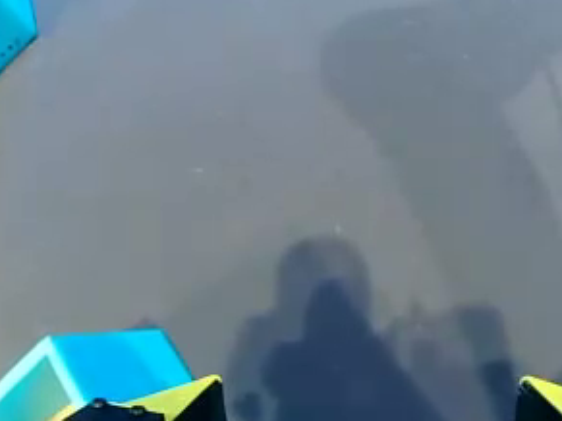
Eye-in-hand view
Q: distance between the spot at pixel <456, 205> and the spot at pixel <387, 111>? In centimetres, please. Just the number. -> 10
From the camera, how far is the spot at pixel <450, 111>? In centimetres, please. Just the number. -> 33
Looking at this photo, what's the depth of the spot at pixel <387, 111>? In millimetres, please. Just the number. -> 338
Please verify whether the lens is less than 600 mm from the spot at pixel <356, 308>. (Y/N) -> Y
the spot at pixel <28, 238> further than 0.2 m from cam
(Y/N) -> Y
